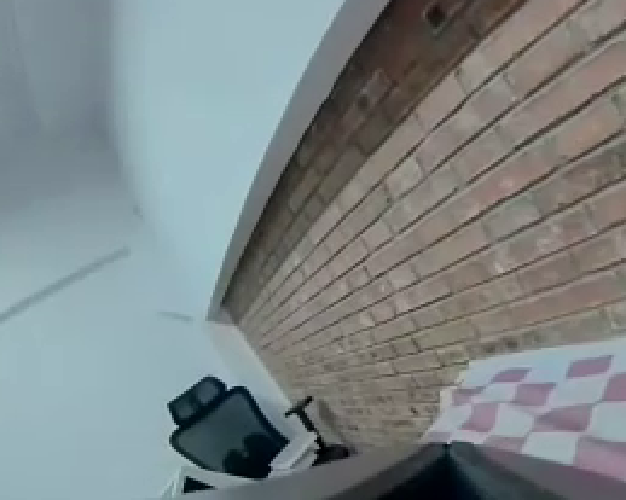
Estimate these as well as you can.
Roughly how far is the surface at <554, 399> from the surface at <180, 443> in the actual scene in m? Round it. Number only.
1.9
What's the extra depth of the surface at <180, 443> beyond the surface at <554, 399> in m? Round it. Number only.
1.4
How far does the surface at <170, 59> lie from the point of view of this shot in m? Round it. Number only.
1.1
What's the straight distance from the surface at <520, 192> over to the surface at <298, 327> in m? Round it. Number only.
1.2
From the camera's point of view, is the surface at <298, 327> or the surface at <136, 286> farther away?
surface at <136, 286>
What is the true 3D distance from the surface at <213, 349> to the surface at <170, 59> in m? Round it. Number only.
1.8
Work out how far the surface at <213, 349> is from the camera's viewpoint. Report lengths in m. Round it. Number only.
2.5
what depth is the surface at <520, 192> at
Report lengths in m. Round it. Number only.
0.5
